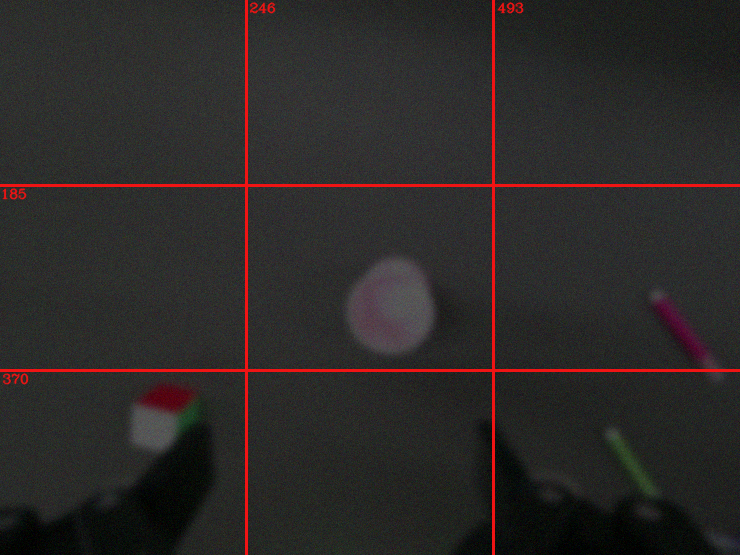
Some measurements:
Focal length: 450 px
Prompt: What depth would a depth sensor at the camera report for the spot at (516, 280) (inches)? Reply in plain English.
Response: The camera sees the spot at (516, 280) at a depth of 20.9 inches.

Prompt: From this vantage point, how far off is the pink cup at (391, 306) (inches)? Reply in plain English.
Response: The pink cup at (391, 306) sits 21.4 inches from the camera.

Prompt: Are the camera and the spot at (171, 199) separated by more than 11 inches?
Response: Yep.

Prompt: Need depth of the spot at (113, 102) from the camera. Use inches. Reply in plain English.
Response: The spot at (113, 102) has a depth from the camera of 21.1 inches.

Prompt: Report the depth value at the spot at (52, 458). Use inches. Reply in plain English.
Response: The scene depth at the spot at (52, 458) is 25.8 inches.

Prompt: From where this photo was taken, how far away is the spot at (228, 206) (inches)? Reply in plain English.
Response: Measured from the camera, the spot at (228, 206) is 21.6 inches away.

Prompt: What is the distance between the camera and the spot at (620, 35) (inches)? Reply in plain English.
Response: The spot at (620, 35) has a depth from the camera of 18.3 inches.

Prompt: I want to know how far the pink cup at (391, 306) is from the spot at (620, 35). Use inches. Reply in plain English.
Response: In the real scene, the pink cup at (391, 306) and the spot at (620, 35) are separated by 15.0 inches, point to point.

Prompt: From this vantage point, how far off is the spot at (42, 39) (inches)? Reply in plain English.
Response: The range from the camera to the spot at (42, 39) is 20.8 inches.

